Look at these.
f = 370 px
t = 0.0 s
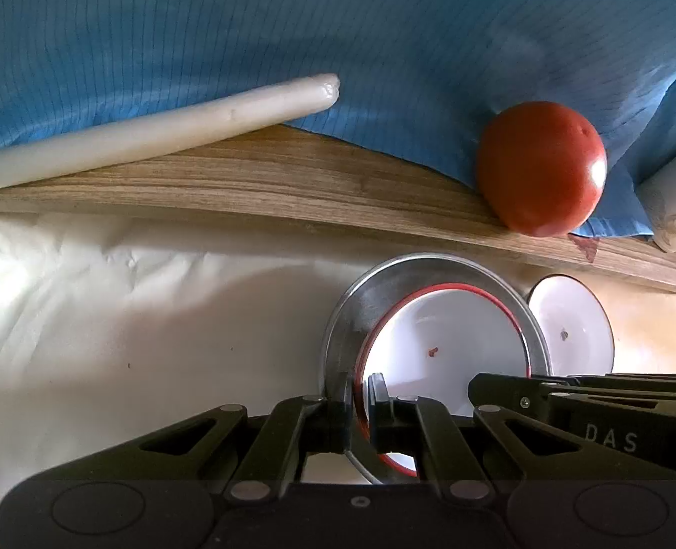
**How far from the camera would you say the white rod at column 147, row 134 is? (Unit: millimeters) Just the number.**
144

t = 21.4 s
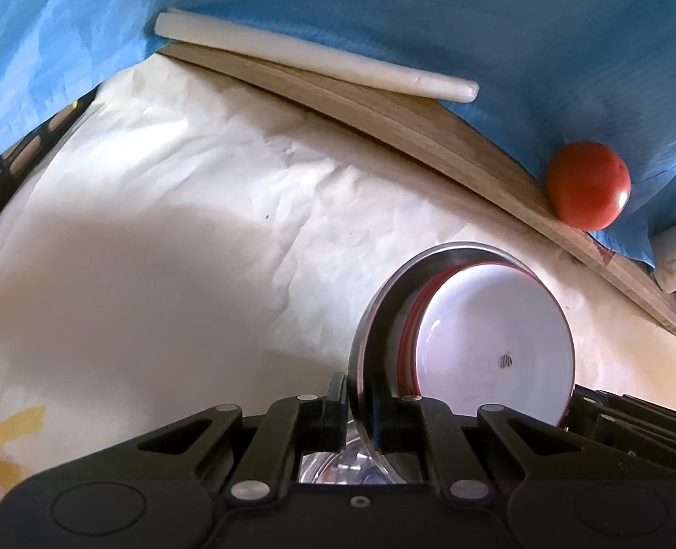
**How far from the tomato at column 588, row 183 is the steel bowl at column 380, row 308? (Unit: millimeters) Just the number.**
192

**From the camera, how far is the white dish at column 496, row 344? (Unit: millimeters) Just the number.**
152

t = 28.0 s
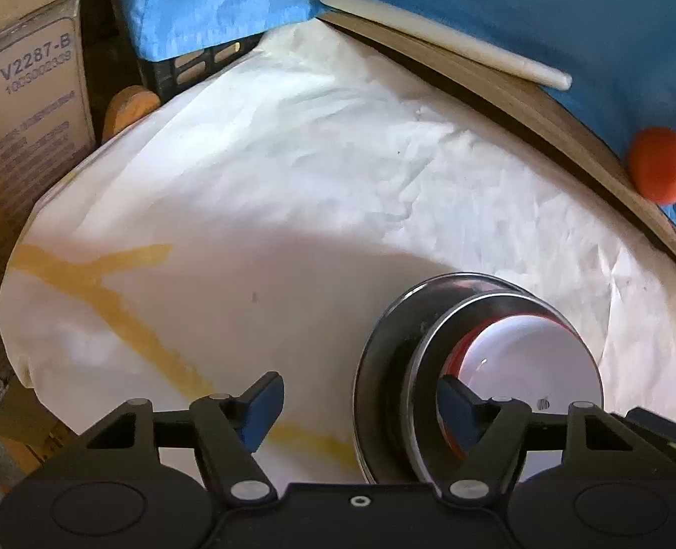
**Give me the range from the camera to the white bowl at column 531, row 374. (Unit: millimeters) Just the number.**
150

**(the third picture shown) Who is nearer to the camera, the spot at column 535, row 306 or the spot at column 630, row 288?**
spot at column 535, row 306

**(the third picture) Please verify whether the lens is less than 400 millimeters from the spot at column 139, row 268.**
Yep

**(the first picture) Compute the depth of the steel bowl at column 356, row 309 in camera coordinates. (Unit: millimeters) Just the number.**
172

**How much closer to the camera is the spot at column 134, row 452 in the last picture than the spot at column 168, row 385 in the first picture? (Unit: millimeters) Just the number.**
112

